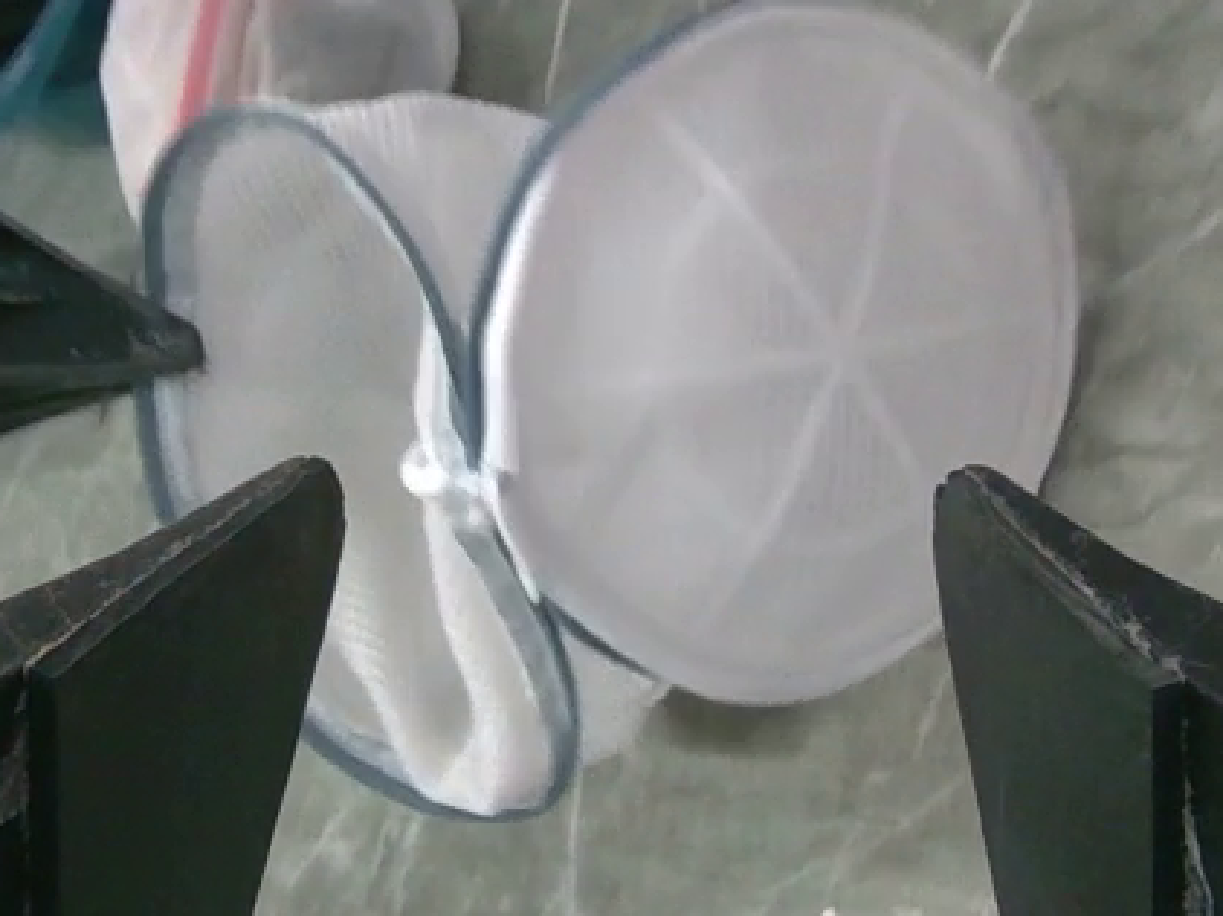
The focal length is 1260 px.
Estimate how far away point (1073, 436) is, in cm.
32.4
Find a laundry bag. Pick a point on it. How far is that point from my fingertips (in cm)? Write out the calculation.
Where the fingertips would meet: at (637, 489), depth ≈ 14.9 cm
Laundry bag: at (641, 334), depth ≈ 25.3 cm
Forward = object depth - fingertip depth = 25.3 - 14.9 = 10.4 cm
Right of the fingertips ≈ -0.3 cm
Down from the fingertips ≈ -1.8 cm
Total distance = √(forward² + right² + down²) = √(10.4² + (-0.3)² + (-1.8)²) = 10.6 cm
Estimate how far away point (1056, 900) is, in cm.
10.2
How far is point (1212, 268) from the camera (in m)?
0.316
